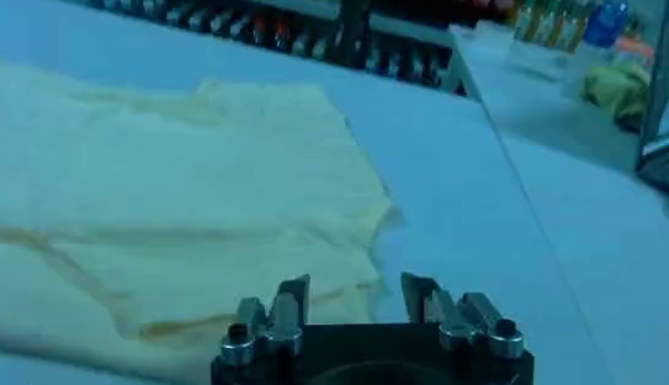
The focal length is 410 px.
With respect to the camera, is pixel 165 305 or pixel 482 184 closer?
pixel 165 305

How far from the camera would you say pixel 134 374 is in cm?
23.2

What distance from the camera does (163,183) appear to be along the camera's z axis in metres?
0.351

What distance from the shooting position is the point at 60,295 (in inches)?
10.19

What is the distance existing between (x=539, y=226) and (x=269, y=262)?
280 millimetres

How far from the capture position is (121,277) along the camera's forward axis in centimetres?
27.4

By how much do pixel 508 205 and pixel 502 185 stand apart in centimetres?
3.4

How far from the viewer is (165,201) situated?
0.332 metres

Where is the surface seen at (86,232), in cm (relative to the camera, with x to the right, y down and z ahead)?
(-17.7, 2.9, 29.6)

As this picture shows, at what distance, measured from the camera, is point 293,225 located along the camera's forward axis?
334 mm

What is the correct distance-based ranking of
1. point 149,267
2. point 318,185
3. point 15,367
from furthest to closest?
point 318,185 > point 149,267 > point 15,367

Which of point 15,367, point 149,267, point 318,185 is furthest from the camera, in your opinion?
point 318,185

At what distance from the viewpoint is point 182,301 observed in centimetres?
26.8

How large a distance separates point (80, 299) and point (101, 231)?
56 millimetres

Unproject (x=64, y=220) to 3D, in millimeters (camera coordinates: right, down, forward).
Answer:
(-196, 20, 302)

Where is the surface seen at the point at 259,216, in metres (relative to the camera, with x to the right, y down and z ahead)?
(-0.061, 0.020, 0.334)

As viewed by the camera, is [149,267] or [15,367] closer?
[15,367]

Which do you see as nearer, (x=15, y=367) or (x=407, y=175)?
(x=15, y=367)

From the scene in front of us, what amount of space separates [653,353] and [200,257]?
36.8cm

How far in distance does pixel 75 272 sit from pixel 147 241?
4.8 cm

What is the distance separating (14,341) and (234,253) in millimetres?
136

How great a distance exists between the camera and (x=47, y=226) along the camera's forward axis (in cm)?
29.5

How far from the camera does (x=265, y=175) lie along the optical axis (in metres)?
0.381
